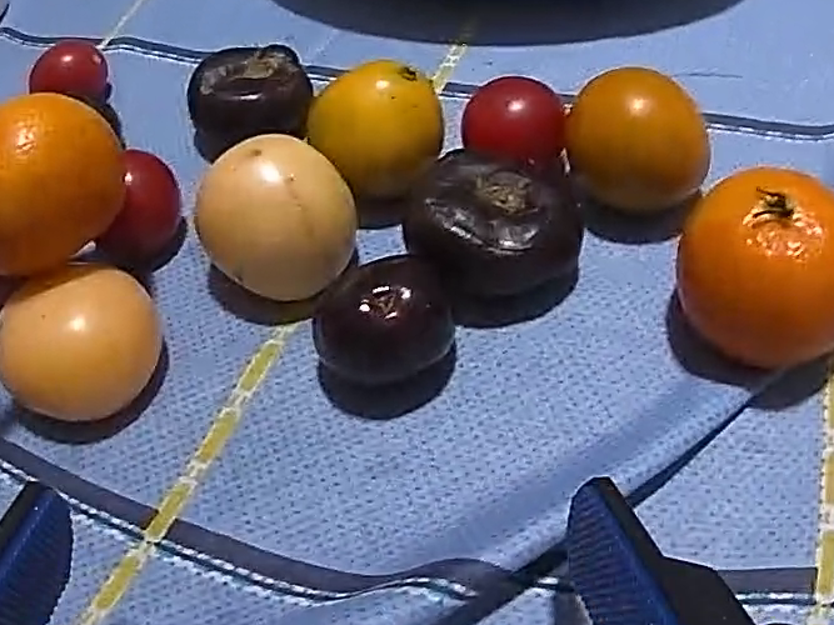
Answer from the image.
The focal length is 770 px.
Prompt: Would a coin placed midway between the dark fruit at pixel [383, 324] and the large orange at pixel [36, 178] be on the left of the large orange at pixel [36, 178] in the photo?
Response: No.

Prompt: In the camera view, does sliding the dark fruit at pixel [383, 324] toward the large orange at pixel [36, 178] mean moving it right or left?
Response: Left.

